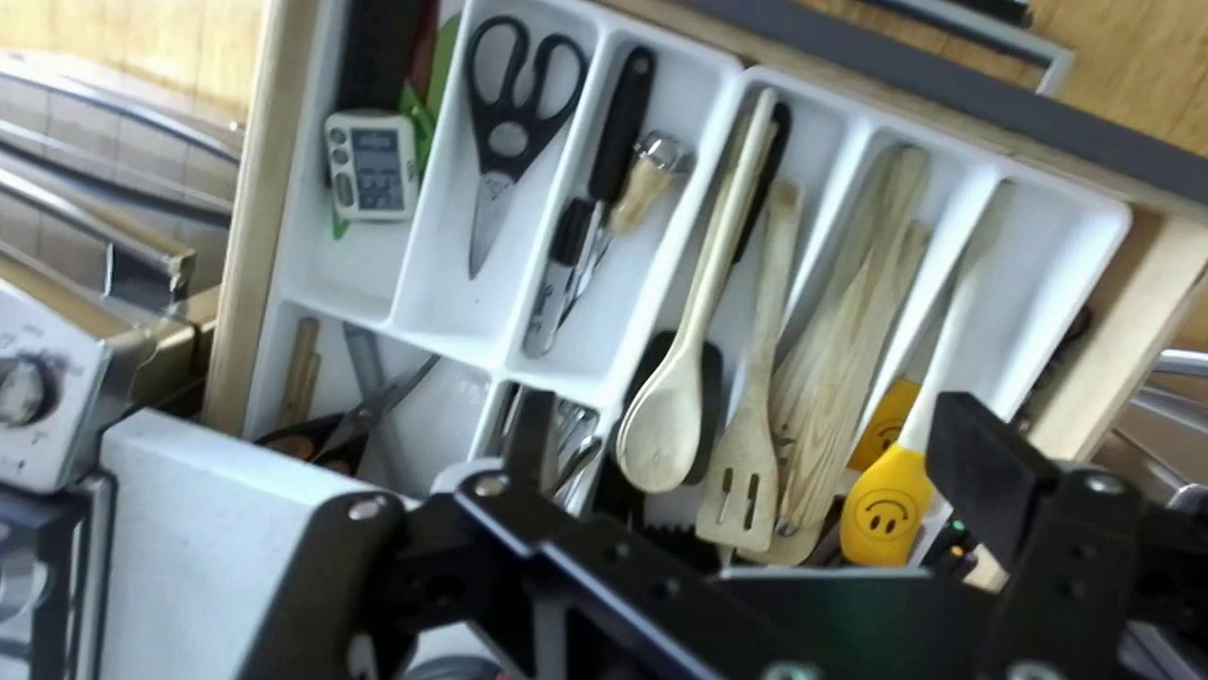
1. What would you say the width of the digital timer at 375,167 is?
6.4 cm
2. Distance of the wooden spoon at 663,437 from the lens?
51.6 cm
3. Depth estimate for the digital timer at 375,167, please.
51.7 cm
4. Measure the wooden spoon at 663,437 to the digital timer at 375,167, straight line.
29.5 cm
